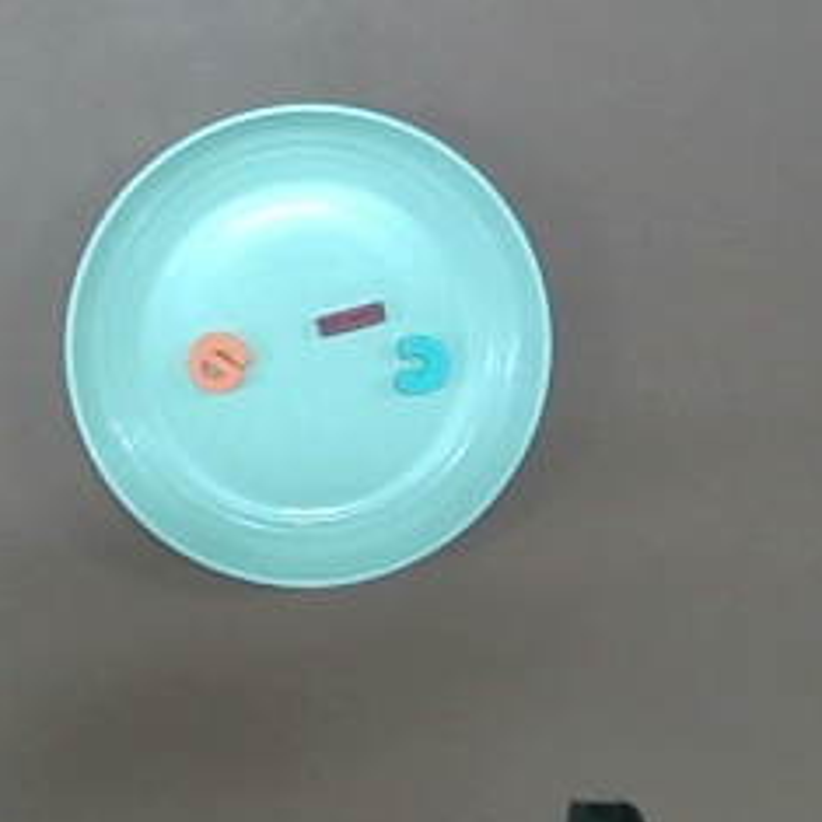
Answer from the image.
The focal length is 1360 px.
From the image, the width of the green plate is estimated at 8 inches.
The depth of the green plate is 23 inches.
